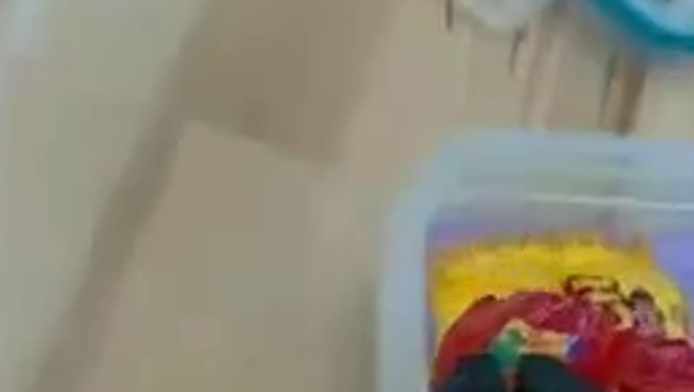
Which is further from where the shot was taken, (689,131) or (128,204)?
(689,131)

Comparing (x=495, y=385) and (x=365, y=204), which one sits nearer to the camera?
(x=495, y=385)

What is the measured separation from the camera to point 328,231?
238 mm

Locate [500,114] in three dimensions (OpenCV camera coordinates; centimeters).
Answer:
(4.6, -2.4, 26.0)

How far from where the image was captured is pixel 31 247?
0.22 metres

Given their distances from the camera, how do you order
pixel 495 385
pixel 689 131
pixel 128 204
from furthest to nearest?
1. pixel 689 131
2. pixel 128 204
3. pixel 495 385

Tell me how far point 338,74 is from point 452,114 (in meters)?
0.04

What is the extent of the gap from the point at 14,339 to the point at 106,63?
0.250 feet

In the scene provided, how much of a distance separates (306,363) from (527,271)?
0.220ft

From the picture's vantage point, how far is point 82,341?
0.707ft

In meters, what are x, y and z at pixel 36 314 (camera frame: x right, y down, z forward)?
(-0.075, 0.029, 0.215)

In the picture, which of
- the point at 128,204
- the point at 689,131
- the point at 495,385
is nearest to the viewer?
the point at 495,385

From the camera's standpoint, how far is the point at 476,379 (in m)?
0.09

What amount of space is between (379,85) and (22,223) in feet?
0.34

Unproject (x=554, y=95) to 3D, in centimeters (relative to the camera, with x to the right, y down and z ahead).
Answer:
(6.4, -3.0, 26.6)

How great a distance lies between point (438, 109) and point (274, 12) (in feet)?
0.18

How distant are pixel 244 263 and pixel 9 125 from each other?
6.9 centimetres

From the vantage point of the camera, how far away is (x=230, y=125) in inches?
9.52

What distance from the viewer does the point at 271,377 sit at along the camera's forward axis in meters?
0.22

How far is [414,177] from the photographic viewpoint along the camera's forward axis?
24.5 centimetres

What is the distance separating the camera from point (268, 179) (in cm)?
23.9

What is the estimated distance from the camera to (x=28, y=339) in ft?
0.70

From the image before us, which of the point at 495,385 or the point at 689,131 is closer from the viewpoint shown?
the point at 495,385
